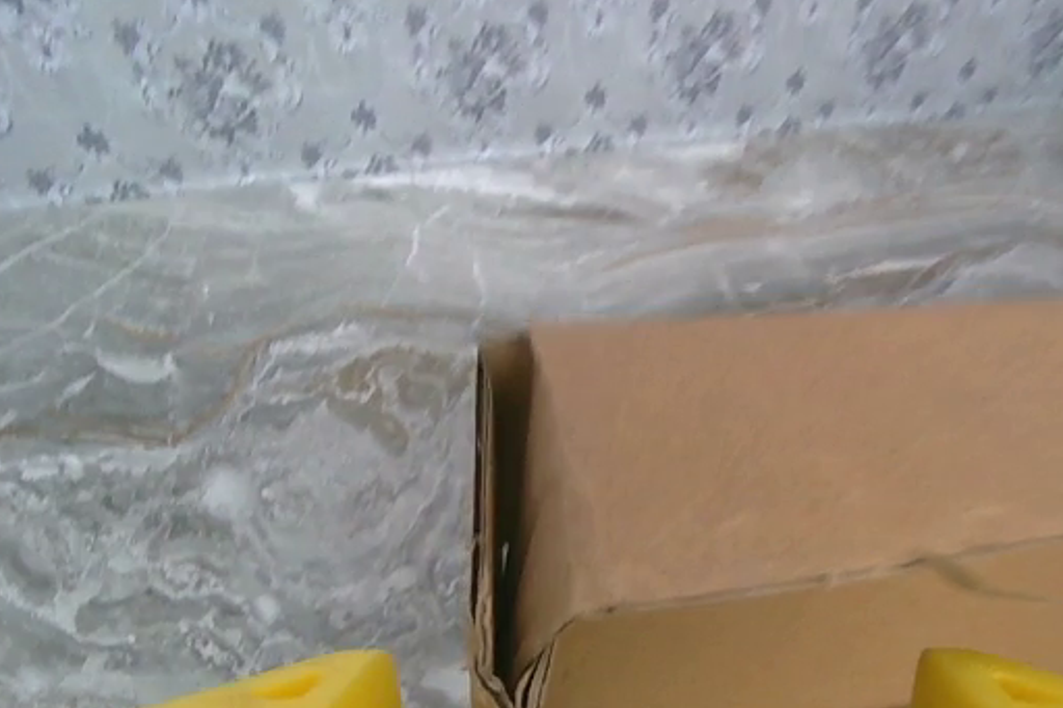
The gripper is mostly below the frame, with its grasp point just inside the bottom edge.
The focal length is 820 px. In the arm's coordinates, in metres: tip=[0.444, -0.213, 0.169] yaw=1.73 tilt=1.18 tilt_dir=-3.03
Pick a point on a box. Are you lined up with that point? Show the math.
Box: pixel (738, 513)
Where the gripper would land if lowered vertically: below the picture
Offset right in the picture ≈ 0.009 m
Offset up in the picture ≈ 0.018 m
Picture right, in the arm's axes = (cos(yaw), sin(yaw)) = (cos(1.73), sin(1.73)) = (-0.159, 0.987)
Picture up, in the arm's axes = (-sin(yaw), cos(yaw)) = (-0.987, -0.159)
Move = offset right × picture right + offset up × picture up = 0.009 × (-0.159, 0.987) + 0.018 × (-0.987, -0.159) = (-0.019, 0.006) m
Goal = tip + move = (0.444, -0.213) + (-0.019, 0.006) = (0.425, -0.207) m
Length of the move = √((-0.019)² + 0.006²) = 0.01992 m
Lined up (within 0.02 m)? 0.01992 < 0.02, so yes
